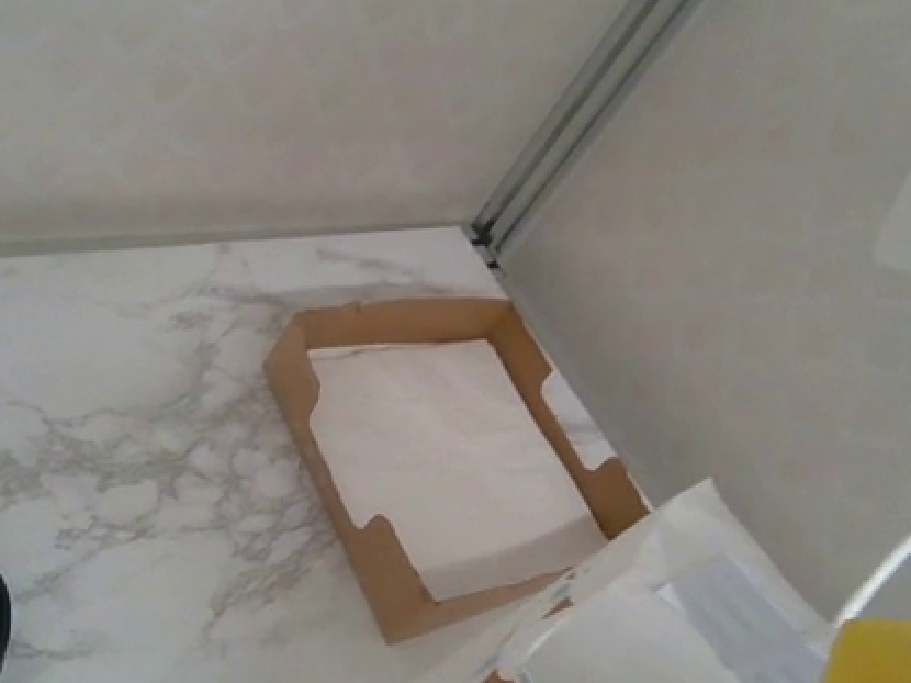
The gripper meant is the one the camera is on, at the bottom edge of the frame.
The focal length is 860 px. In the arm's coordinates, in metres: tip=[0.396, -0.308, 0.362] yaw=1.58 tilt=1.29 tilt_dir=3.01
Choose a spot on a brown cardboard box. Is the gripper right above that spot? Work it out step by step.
Brown cardboard box: at (405, 611)
Going straight down, the gripper lands: below the picture
Offset right in the picture ≈ 0.160 m
Offset up in the picture ≈ 0.192 m
Picture right, in the arm's axes = (cos(yaw), sin(yaw)) = (cos(1.58), sin(1.58)) = (-0.009, 1.000)
Picture up, in the arm's axes = (-sin(yaw), cos(yaw)) = (-1.000, -0.009)
Move = offset right × picture right + offset up × picture up = 0.160 × (-0.009, 1.000) + 0.192 × (-1.000, -0.009) = (-0.193, 0.158) m
Goal = tip + move = (0.396, -0.308) + (-0.193, 0.158) = (0.203, -0.150) m
Length of the move = √((-0.193)² + 0.158²) = 0.249 m
Lined up (within 0.02 m)? 0.249 ≥ 0.02, so no
